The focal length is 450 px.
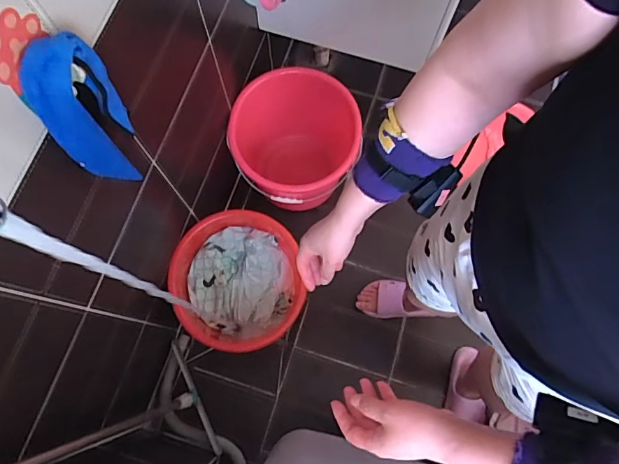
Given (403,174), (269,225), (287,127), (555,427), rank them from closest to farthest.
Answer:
(555,427)
(403,174)
(269,225)
(287,127)

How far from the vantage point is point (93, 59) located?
0.549m

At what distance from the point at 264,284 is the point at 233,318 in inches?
4.83

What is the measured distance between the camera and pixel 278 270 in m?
1.229

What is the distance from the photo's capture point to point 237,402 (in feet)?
4.282

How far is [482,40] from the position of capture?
14.59 inches

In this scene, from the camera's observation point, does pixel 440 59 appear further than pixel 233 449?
No

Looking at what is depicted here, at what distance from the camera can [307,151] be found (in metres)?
1.375

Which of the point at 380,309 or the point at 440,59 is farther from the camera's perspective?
the point at 380,309

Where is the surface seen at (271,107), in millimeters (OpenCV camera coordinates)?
(-108, -349, 1252)

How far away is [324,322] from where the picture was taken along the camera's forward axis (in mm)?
1364

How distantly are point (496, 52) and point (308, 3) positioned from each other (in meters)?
0.670

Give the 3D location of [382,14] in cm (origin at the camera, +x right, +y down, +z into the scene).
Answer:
(15.7, -47.1, 96.9)

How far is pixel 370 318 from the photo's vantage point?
1373 mm

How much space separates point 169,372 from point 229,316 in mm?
269

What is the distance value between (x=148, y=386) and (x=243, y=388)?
0.909 ft

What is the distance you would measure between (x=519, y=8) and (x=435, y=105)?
0.131 metres

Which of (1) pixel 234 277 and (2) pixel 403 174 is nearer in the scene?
(2) pixel 403 174

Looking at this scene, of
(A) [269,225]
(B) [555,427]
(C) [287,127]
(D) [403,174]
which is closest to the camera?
(B) [555,427]

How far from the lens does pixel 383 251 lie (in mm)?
1397

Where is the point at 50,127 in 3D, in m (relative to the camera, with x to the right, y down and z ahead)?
(-0.321, -0.129, 0.554)

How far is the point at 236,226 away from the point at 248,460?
0.663 meters

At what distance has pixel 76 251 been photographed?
41.1 centimetres
